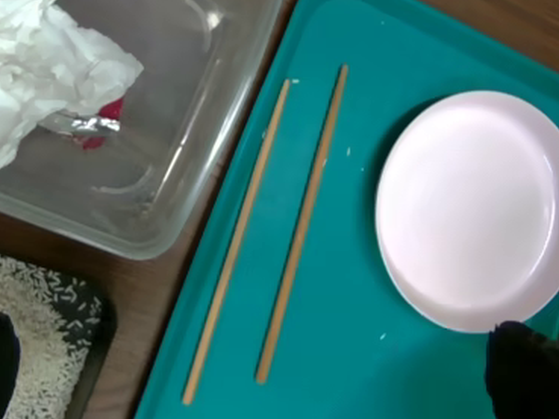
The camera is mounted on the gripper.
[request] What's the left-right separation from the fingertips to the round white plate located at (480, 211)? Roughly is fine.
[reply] That's 7 inches right.
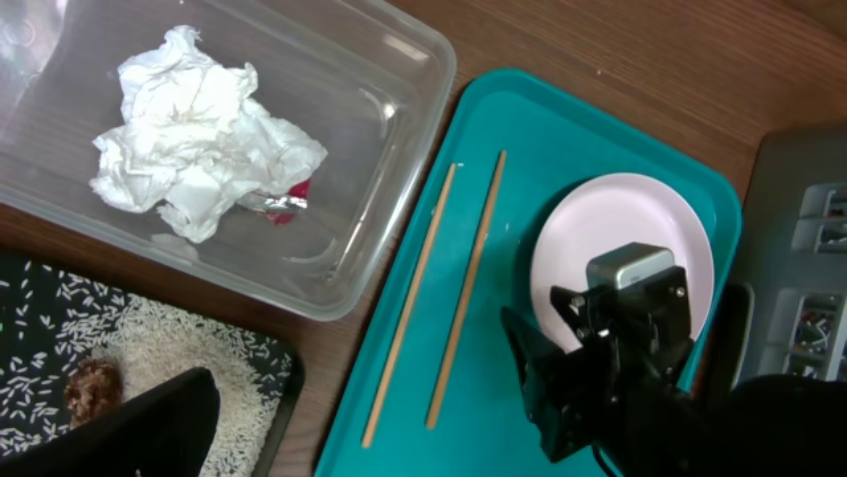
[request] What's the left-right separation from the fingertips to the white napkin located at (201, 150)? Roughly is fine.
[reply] That's 6 inches left.
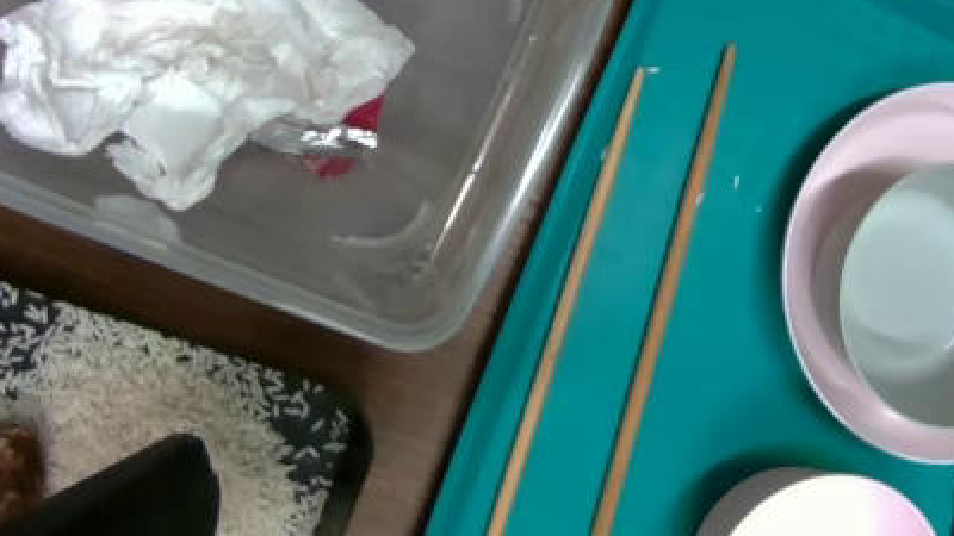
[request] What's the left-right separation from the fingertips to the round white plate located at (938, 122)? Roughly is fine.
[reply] That's 7 inches right.
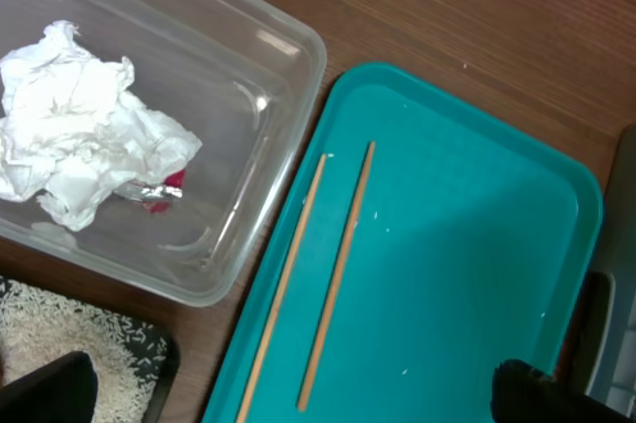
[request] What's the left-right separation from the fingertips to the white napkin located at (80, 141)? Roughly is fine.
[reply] That's 6 inches left.
